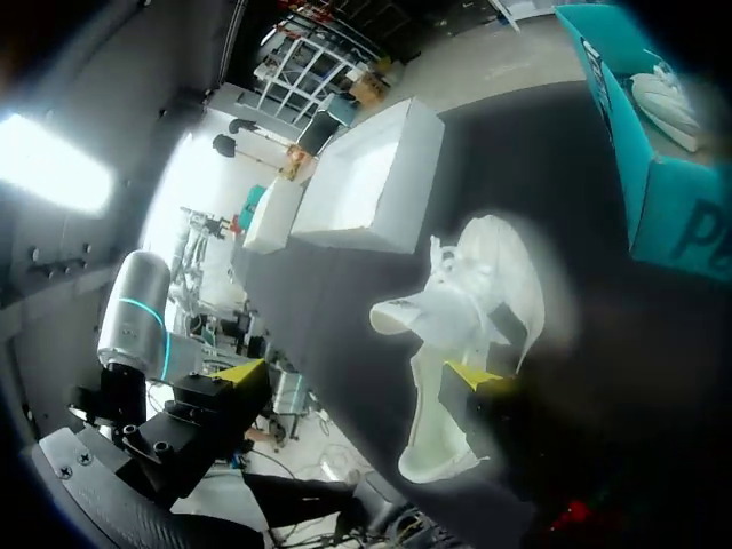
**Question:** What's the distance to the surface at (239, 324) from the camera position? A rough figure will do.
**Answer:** 3.07 m

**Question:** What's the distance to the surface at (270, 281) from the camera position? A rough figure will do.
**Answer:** 1.05 m

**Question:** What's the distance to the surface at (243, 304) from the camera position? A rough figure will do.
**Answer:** 3.90 m

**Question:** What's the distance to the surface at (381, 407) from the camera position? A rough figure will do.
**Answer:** 0.35 m

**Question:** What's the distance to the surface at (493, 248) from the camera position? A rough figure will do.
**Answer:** 0.22 m

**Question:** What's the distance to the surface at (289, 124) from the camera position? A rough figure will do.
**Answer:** 3.94 m

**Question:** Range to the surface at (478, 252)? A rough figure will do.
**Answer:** 0.23 m

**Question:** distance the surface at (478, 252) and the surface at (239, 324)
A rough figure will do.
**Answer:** 3.44 m

